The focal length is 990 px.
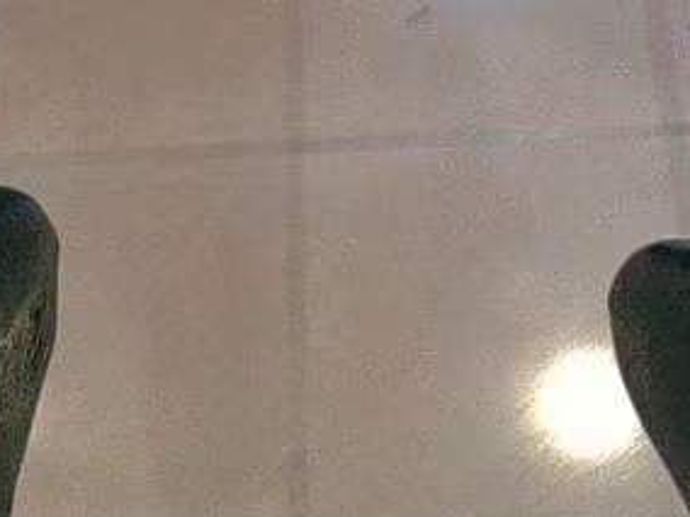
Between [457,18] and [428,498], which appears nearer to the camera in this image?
[428,498]

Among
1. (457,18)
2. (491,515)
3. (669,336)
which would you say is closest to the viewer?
(669,336)

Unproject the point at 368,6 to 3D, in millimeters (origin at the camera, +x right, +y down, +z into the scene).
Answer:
(20, -214, 824)

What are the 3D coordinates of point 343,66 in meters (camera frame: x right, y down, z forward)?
(-0.001, -0.159, 0.812)

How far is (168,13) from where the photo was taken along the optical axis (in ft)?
2.726

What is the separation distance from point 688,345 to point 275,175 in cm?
70.6

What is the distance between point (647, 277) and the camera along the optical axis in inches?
4.00

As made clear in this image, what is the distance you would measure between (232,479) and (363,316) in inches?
5.95

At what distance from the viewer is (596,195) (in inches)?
29.84

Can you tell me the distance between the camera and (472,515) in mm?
693

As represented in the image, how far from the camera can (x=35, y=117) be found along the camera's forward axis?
0.817 m

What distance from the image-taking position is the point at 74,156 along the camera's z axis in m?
0.807

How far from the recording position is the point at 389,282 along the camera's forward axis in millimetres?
750

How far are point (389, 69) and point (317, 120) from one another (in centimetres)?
7.4

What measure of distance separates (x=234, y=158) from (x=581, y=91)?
282 mm

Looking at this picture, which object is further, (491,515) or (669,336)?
(491,515)

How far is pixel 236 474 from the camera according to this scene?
716 millimetres

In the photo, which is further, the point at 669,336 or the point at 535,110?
the point at 535,110

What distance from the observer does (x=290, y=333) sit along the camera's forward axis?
29.33 inches

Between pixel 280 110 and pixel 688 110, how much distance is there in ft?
1.053

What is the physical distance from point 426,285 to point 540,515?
180 millimetres

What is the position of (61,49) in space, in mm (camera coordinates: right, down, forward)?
(-243, -180, 829)

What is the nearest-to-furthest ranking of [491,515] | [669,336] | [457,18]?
[669,336] < [491,515] < [457,18]
